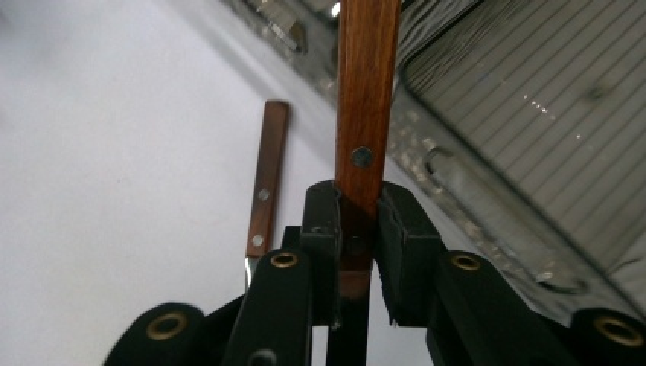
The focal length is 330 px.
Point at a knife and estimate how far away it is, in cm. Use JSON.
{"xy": [276, 109], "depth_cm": 20.6}
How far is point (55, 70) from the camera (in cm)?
22.9
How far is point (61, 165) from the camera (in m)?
0.213
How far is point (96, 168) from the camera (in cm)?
21.1
